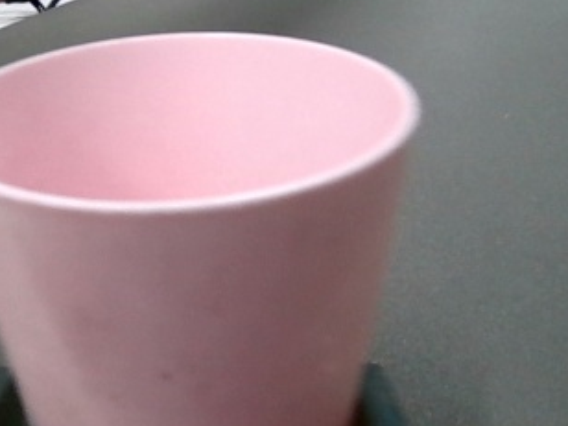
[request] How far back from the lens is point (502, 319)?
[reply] 198 mm.
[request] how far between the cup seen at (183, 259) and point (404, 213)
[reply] 172 mm.
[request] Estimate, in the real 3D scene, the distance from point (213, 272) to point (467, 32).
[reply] 405 mm.
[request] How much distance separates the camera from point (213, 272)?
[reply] 87 mm.
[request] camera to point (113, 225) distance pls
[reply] 83 mm.
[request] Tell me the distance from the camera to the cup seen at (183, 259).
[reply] 85 mm.
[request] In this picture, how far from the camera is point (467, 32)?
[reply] 453 mm.
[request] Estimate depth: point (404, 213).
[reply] 249 mm.
